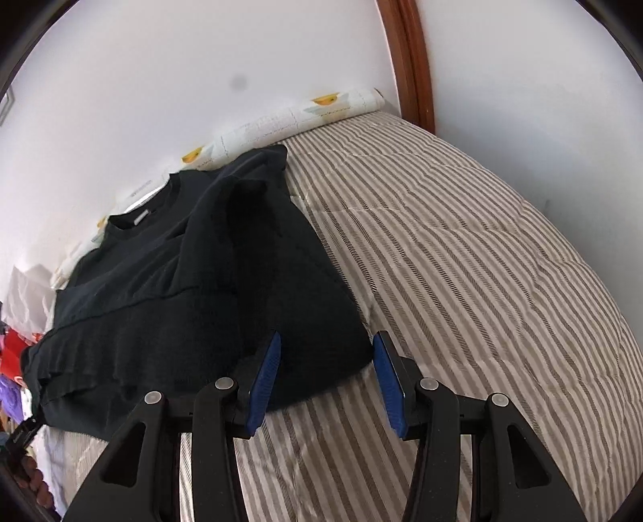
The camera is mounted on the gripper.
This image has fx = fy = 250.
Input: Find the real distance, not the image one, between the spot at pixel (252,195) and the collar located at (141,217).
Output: 29.0 cm
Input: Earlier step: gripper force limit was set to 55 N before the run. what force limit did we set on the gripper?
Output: 55 N
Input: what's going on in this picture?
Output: Two black grippers with blue pads point toward a dark garment lying on a striped bedspread, with a hand partly visible at the lower left.
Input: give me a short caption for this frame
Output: Black garment on a striped bed
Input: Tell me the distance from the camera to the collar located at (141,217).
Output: 32.3 cm
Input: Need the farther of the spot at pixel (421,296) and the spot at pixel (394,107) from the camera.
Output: The spot at pixel (394,107)
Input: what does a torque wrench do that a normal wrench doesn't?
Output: It lets you tighten a fastener to a specific torque.
